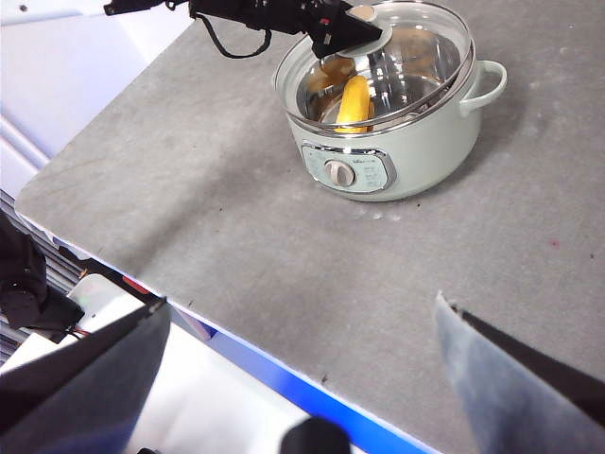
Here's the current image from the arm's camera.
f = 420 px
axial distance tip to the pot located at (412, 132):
36.0 centimeters
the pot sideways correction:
Right: 11.0 centimeters
